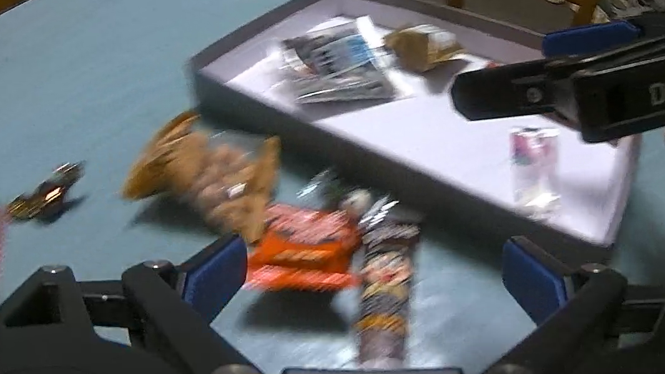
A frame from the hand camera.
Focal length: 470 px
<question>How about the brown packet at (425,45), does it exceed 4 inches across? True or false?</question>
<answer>False.</answer>
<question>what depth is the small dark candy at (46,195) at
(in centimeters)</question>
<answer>Looks like 25.6 centimeters.</answer>
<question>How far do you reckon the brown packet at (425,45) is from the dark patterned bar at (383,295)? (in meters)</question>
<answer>Straight line: 0.223 meters.</answer>
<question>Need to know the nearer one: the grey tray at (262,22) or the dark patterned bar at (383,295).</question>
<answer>The closer one is the dark patterned bar.</answer>
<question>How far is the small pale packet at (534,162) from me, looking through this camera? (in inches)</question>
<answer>Maybe 12.4 inches.</answer>
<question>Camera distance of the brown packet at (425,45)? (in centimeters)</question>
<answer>Maybe 37.7 centimeters.</answer>
